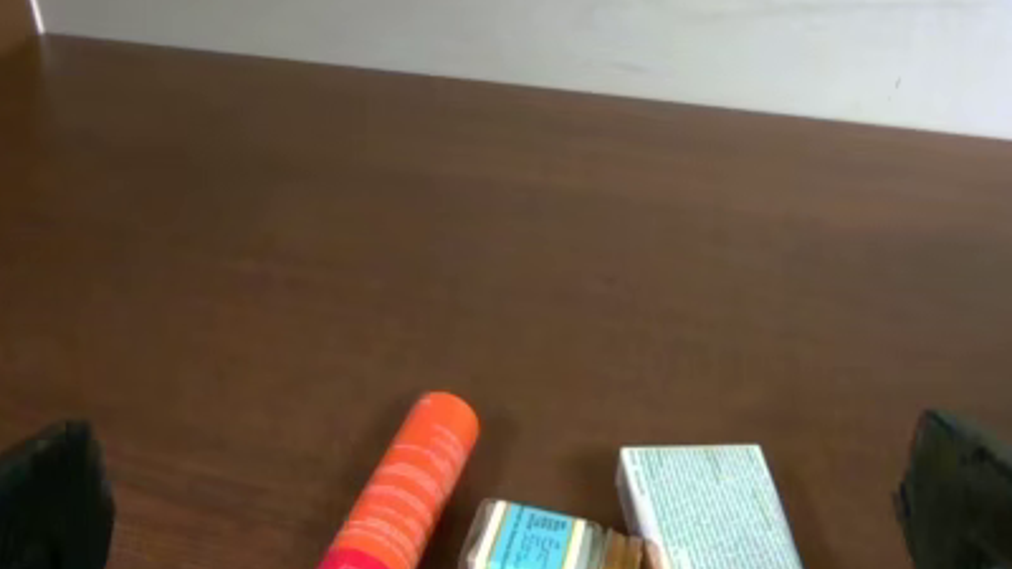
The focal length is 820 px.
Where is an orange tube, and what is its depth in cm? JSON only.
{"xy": [368, 567], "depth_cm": 24.4}
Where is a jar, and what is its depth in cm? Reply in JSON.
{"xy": [547, 567], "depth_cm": 23.8}
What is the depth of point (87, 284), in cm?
41.1
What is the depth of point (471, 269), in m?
0.431
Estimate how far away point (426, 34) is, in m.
0.644
